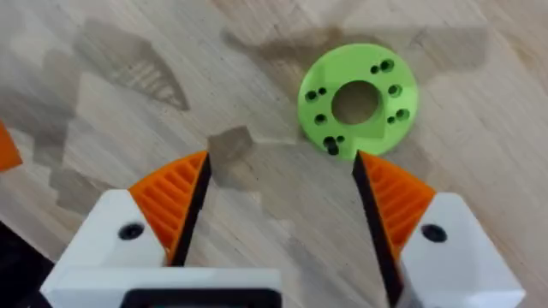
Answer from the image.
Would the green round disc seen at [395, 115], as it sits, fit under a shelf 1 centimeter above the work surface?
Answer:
No.
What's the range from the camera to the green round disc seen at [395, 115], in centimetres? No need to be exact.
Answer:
24 centimeters.
